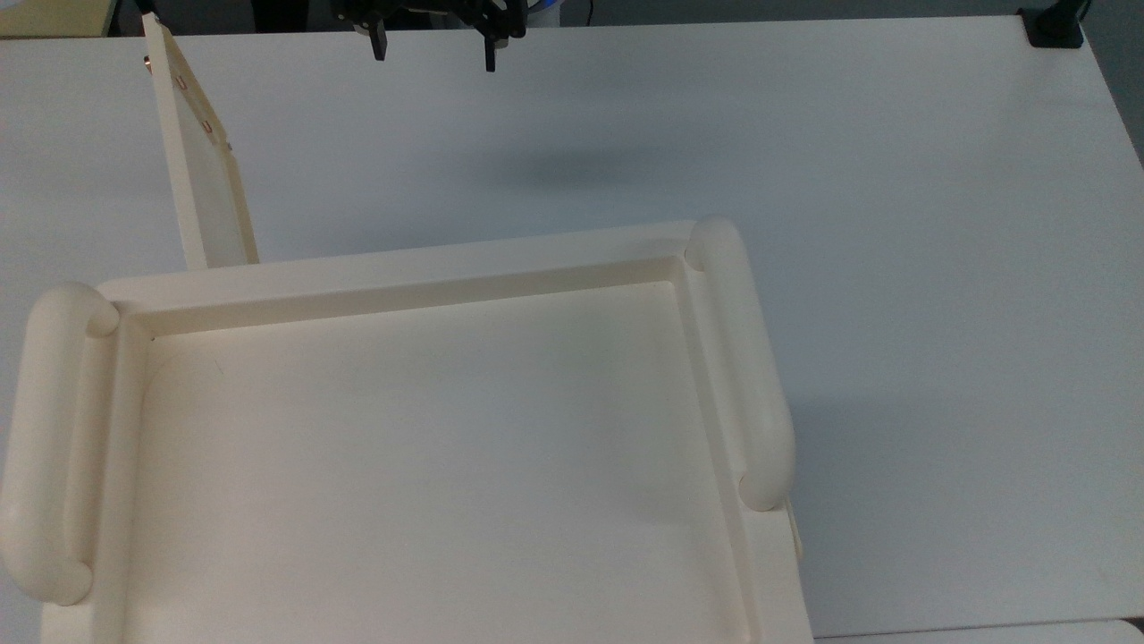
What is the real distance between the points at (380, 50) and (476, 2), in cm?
9.7
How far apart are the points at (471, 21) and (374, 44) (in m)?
0.093
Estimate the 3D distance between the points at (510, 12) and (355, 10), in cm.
12.5
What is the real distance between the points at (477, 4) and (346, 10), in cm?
10.3
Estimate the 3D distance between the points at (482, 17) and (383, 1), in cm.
7.5
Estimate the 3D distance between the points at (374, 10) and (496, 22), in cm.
9.4
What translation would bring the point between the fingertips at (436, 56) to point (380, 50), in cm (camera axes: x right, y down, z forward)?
-4.4, 0.1, -1.8
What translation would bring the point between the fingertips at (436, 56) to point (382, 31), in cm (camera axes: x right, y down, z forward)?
-4.2, -1.5, -1.8
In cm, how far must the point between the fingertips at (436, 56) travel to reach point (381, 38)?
4.9
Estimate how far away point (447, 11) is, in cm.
61.8
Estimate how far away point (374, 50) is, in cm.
66.9
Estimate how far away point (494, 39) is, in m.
0.640
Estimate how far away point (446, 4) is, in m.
0.600
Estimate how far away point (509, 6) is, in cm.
60.8
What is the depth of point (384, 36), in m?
0.670
